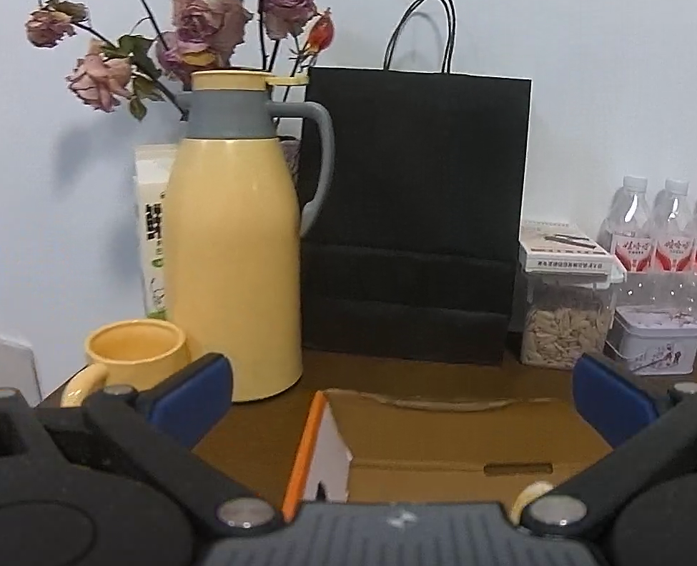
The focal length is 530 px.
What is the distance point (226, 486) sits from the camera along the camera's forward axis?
70mm

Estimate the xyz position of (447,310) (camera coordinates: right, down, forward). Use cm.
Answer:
(11.1, 3.2, 59.7)

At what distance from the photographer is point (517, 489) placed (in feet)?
1.280

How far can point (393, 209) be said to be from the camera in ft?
1.917

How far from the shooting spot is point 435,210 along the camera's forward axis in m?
0.574

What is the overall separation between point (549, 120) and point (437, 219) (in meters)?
0.213

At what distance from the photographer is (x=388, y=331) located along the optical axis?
2.022 ft

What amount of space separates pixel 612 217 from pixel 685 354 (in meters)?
0.205

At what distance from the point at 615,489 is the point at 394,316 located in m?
0.546

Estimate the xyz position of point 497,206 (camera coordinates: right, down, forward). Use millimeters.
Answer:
(161, -82, 555)

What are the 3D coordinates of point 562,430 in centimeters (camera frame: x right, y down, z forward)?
(16.9, 12.3, 39.6)

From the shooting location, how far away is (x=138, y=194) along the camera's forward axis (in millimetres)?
553

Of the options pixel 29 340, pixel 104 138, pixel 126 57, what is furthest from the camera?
pixel 29 340

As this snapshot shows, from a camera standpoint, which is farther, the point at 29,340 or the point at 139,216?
the point at 29,340

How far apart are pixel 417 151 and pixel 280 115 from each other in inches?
6.41

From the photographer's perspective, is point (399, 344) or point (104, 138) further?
point (104, 138)

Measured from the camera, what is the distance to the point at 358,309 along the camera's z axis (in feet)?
2.025

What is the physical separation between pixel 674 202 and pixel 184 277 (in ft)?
1.964

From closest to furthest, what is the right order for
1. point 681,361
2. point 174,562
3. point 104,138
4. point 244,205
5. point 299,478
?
point 174,562 < point 299,478 < point 244,205 < point 681,361 < point 104,138

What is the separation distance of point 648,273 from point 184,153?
0.565m

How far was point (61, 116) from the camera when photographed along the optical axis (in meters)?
0.741

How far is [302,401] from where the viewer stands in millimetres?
521

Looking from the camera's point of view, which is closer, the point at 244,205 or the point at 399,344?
the point at 244,205
